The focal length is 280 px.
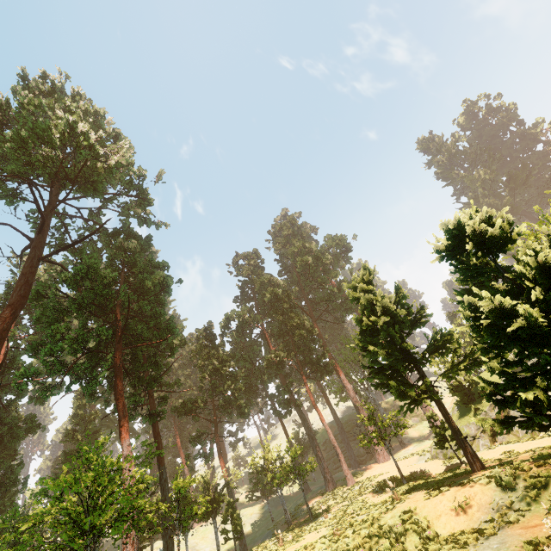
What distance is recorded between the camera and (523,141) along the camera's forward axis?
6800 cm

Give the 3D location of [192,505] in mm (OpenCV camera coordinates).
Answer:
(-5103, 14146, 16922)

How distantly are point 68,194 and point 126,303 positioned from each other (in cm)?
1462

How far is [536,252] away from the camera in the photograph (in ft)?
14.6

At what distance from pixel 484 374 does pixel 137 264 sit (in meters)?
35.7

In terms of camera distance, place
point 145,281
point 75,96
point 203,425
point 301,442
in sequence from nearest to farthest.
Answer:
point 145,281
point 75,96
point 301,442
point 203,425

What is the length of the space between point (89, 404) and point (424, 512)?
52.3 metres

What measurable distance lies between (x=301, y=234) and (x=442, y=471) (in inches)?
1697

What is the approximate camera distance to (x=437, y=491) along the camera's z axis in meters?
10.7

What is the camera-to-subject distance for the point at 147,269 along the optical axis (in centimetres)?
2628

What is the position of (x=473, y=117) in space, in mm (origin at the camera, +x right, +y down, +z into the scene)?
(55358, -44262, 77188)

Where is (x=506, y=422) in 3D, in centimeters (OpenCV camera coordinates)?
(390, 247, 464)

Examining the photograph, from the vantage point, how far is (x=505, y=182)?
6638 centimetres

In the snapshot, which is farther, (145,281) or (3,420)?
(3,420)

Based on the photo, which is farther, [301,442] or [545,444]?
[301,442]

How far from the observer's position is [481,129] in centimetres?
7550

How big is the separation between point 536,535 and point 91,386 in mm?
20295

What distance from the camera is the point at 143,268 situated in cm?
2661

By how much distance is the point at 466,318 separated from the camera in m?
4.88

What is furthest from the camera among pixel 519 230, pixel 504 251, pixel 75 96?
pixel 75 96

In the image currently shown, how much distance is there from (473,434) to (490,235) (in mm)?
24895

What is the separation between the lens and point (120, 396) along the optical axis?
18.4 m

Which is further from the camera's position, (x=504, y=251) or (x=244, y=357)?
(x=244, y=357)
